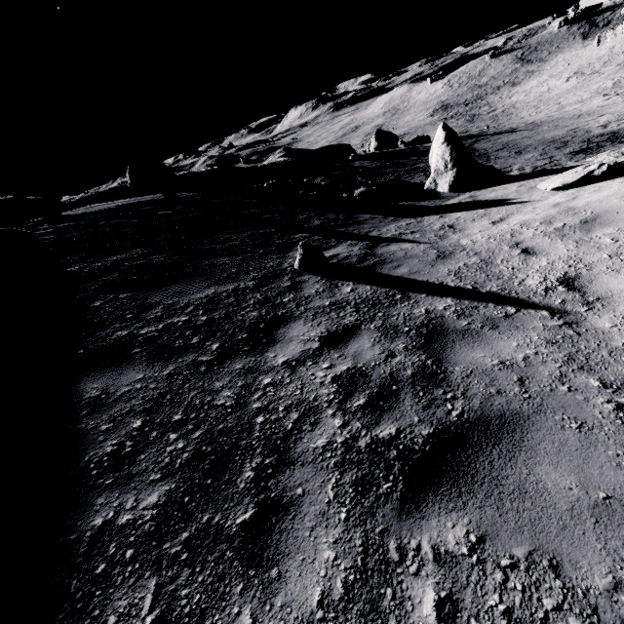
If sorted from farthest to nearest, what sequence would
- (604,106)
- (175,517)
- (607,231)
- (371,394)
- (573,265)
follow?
1. (604,106)
2. (607,231)
3. (573,265)
4. (371,394)
5. (175,517)

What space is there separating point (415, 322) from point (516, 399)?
157 centimetres

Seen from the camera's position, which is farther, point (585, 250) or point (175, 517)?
point (585, 250)

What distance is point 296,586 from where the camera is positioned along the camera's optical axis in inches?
69.7

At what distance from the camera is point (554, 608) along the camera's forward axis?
155 centimetres

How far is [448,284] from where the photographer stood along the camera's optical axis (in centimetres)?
502

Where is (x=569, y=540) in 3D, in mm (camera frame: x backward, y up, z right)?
(-1791, -1312, 1480)

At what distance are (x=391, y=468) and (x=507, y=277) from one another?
402 cm

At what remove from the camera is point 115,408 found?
3141 mm

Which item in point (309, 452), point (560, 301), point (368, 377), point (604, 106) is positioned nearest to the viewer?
point (309, 452)

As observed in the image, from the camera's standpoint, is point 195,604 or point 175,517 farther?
point 175,517

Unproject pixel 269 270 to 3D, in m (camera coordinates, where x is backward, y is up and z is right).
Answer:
(-6.55, 0.87, -0.89)

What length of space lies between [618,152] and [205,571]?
11964 millimetres

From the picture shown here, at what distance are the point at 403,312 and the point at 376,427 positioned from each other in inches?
82.7

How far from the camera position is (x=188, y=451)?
8.69 ft

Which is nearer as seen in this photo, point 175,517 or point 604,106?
point 175,517

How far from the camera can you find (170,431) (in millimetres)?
2852

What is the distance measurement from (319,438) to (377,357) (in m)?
1.26

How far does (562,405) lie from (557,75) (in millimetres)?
95247

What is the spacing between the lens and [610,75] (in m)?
48.3

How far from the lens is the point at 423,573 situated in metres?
1.74

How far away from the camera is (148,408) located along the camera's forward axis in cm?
312

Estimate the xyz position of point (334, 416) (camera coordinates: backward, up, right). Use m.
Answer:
(-2.85, -0.96, 0.21)
